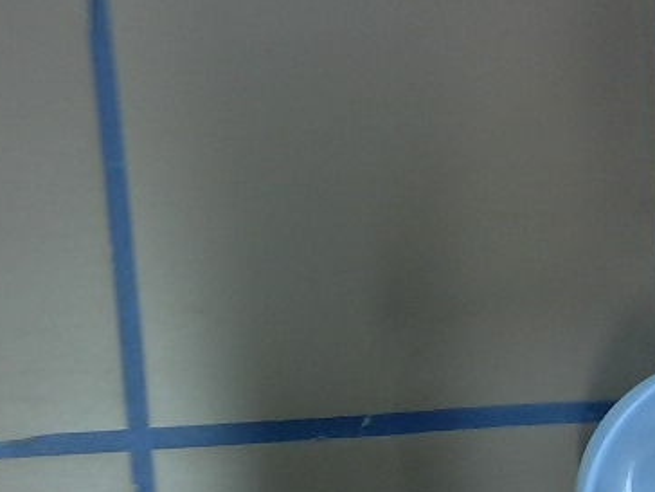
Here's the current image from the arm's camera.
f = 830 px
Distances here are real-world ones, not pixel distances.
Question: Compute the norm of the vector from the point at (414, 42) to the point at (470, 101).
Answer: 3.5 centimeters

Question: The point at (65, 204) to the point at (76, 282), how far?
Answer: 3.4 centimeters

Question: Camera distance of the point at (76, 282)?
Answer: 36.3 centimeters

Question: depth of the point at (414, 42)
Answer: 36.5 centimeters

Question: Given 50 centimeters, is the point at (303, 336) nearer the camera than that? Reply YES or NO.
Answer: YES

